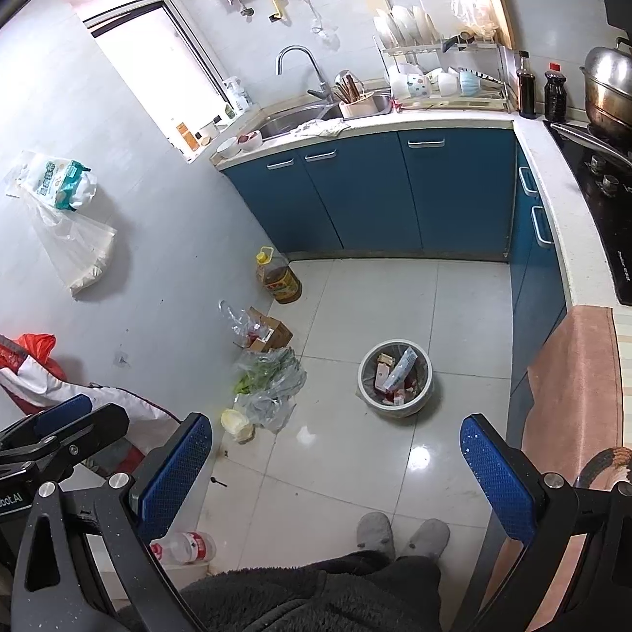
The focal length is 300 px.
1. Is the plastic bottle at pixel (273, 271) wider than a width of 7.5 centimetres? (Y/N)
Y
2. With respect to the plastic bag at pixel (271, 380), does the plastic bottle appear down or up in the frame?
up
